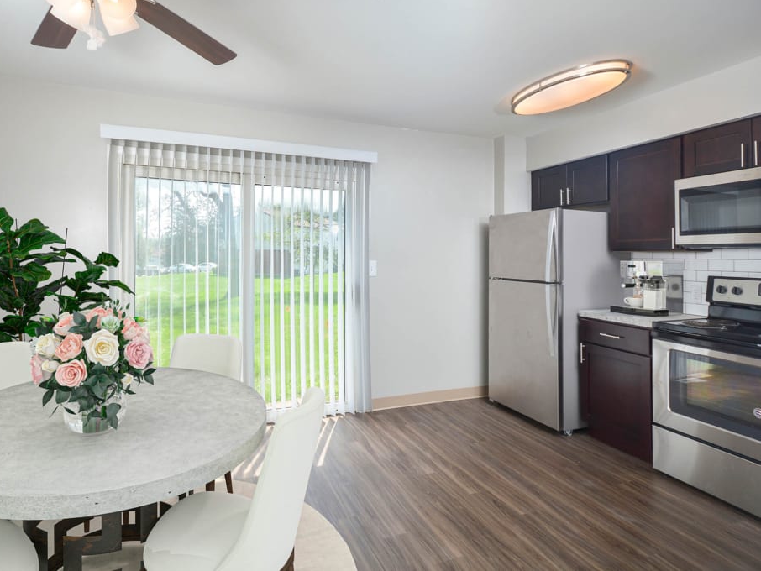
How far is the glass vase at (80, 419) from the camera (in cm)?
136.5
